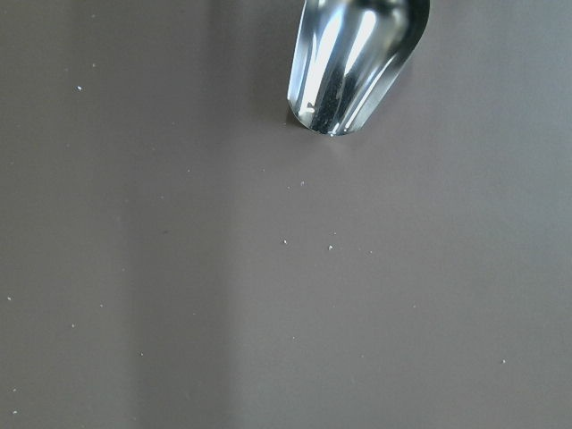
[request] Camera-to-spot at pixel (478, 314) range, in cm? Number only.
[reply] 37.3
[request] How far does the spot at pixel (280, 250) lie from the point of view of this shot, in cm? Number only.
[reply] 37.0
[request] Tell me the distance from the viewpoint to the spot at pixel (529, 48). [cm] Number only.
[reply] 36.0
[request] Camera distance of the spot at pixel (450, 46), in cm? Number only.
[reply] 36.0
[request] How far from the camera would you say the spot at pixel (517, 234) is, in cm? Number only.
[reply] 36.9
[request] Report the depth value at the spot at pixel (500, 248). [cm] Number only.
[reply] 37.0
[request] How far back from the lens is the spot at pixel (341, 167), in cm? Number only.
[reply] 36.6
